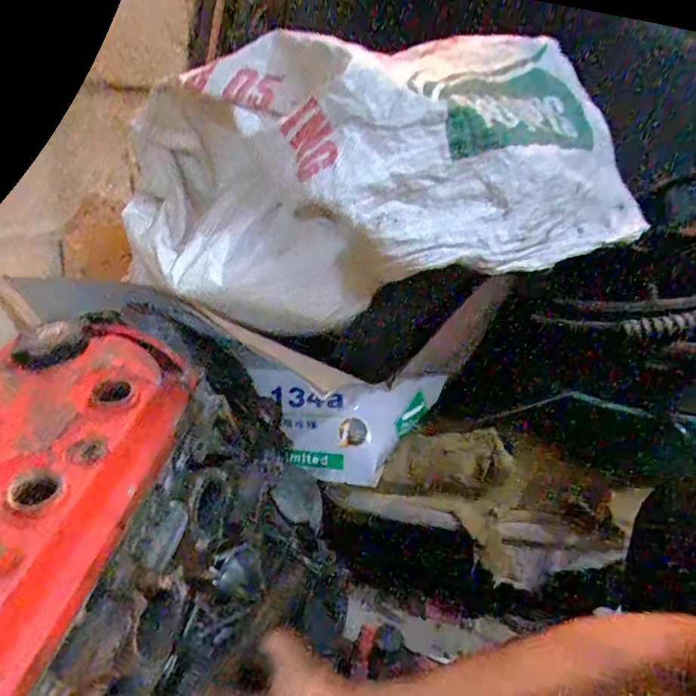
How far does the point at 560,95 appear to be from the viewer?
21.25 inches

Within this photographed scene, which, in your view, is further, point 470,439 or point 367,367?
point 470,439

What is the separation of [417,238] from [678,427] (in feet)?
1.396

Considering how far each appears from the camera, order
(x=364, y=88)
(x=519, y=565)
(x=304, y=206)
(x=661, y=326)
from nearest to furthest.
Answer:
(x=364, y=88)
(x=304, y=206)
(x=661, y=326)
(x=519, y=565)

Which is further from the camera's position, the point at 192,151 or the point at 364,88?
the point at 192,151

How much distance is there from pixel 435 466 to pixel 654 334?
318 mm

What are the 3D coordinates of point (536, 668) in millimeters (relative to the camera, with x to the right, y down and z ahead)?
(139, 236, 371)

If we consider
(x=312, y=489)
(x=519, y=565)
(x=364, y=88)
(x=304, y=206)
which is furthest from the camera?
(x=519, y=565)

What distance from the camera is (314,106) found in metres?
0.423

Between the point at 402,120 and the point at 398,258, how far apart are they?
11.6cm

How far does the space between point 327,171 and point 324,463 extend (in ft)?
1.242

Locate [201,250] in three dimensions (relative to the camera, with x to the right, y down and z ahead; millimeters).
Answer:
(-148, -98, 510)

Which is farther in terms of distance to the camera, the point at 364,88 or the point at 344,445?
the point at 344,445

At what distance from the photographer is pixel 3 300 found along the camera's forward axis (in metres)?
0.570

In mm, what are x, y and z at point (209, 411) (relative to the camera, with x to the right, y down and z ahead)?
(-133, 61, 485)

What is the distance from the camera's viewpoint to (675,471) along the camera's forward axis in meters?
0.640

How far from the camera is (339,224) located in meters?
0.449

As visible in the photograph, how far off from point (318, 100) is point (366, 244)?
0.127 meters

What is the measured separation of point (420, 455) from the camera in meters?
0.696

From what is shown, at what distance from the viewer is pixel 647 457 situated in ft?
2.118

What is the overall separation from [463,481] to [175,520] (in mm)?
425

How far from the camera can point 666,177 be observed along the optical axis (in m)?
0.522

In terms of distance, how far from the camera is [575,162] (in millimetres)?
523
